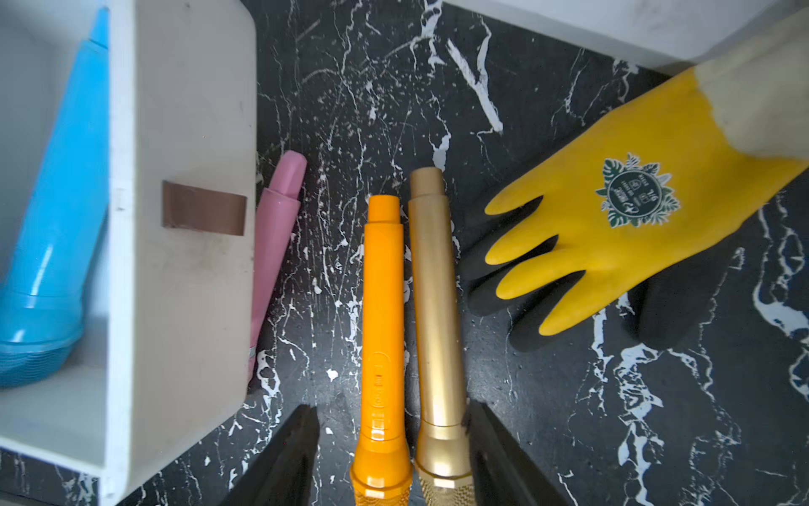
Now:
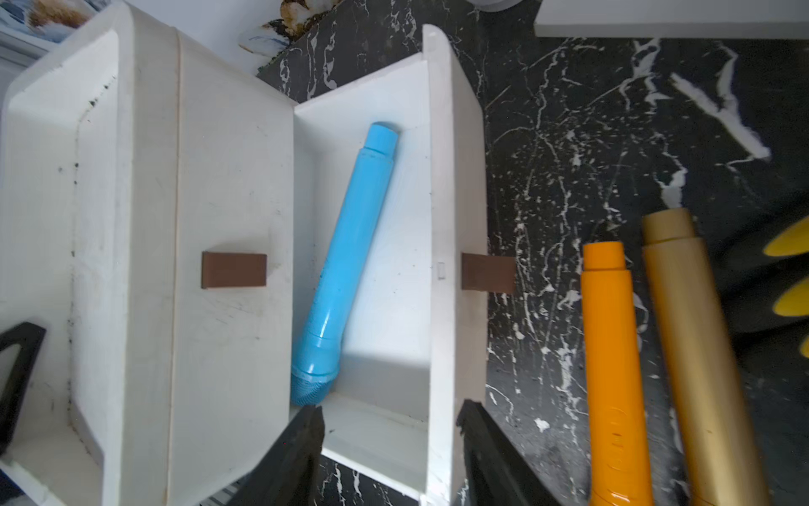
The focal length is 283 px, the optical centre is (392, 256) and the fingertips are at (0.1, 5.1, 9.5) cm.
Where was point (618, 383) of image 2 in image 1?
[380, 329]
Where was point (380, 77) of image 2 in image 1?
out of view
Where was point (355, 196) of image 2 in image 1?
[71, 104]
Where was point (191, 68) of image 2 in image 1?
out of view
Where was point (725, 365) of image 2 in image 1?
[448, 305]
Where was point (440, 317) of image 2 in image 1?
[118, 257]
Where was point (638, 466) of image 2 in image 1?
[392, 402]
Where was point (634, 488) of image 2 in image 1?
[388, 421]
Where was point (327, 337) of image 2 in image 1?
[46, 295]
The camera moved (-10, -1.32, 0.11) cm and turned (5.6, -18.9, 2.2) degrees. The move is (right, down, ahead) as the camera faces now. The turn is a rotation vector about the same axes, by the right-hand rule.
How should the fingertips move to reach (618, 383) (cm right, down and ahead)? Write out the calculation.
In image 1: (380, 329)
Lens distortion: small
Without the rotation = (380, 329) rotated by (-5.6, 18.9, -2.2) degrees = (481, 362)
Shift in x = 481 − 618 = -137 px
Pixels from centre = 481 − 392 = 89 px
Depth = (focal length × move right − pixels from centre × move ahead) / shift = (283 × (-10) − 89 × 0.11) / (-137) = (-2830 − 9.79) / (-137) = -2839.79 / (-137) = 20.7 cm
Right of the camera ≈ 16.6 cm
Down from the camera ≈ 8.6 cm
Offset = (right, down, depth) − fingertips = (16.6, 8.6, 20.7) − (0.1, 5.1, 9.5) = (16.5, 3.5, 11.2) cm
If I closed now, would that point be between the fingertips? no
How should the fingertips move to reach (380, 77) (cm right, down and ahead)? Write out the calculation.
In image 1: out of view, so can't triangulate
Depth by eye ≈ 18.3 cm
Right of the camera ≈ -0.8 cm
Down from the camera ≈ -10.8 cm
Offset = (right, down, depth) − fingertips = (-0.8, -10.8, 18.3) − (0.1, 5.1, 9.5) = (-0.9, -15.9, 8.8) cm
If I closed now, would that point be between the fingertips? no
